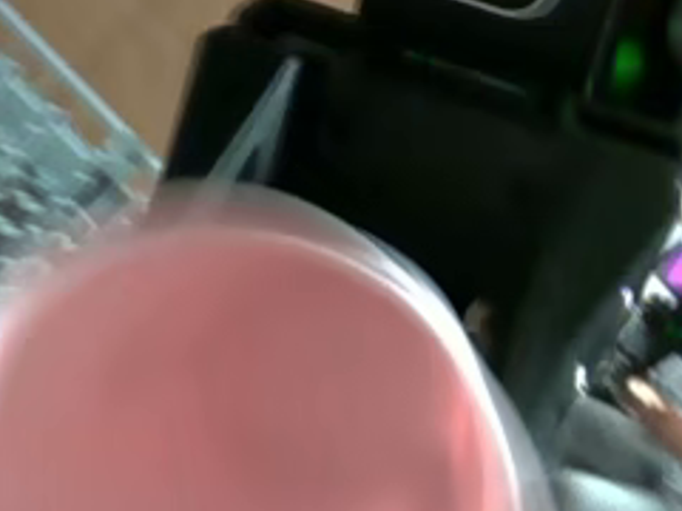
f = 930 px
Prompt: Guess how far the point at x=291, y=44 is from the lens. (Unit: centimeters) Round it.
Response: 19 centimeters.

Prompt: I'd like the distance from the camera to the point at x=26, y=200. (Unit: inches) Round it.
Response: 30 inches.

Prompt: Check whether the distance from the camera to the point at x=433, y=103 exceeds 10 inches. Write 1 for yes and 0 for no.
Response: 0

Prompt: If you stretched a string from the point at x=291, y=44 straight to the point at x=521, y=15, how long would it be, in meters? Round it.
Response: 0.05 meters.

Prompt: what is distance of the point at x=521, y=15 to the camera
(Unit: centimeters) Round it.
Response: 17 centimeters.

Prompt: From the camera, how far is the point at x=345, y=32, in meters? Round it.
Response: 0.20 meters.

